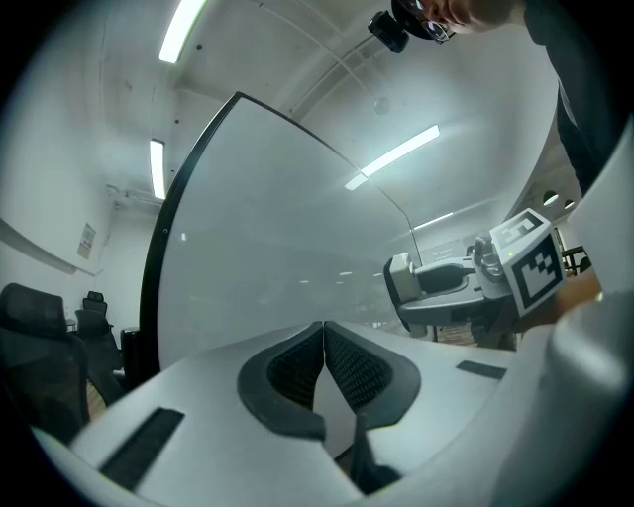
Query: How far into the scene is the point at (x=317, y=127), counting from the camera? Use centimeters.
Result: 217.1cm
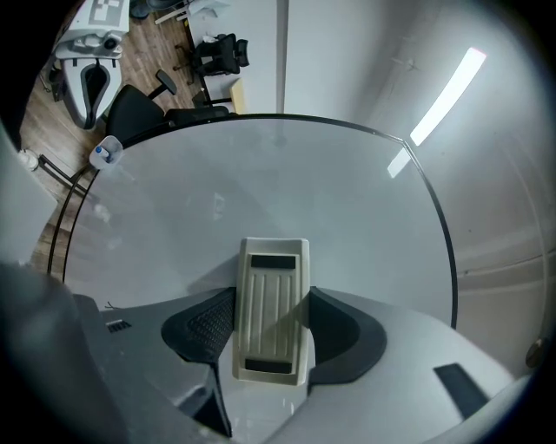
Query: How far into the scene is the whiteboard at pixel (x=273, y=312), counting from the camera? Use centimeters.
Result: 7.7cm
